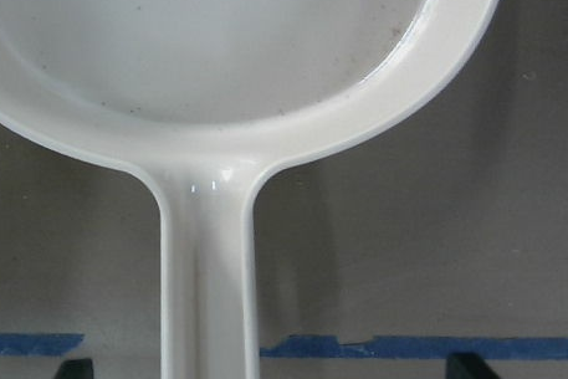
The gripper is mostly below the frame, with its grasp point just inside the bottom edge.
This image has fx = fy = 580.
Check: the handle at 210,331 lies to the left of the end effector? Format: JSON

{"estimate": true}

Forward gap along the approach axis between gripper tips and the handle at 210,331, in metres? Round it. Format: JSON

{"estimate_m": 0.02}

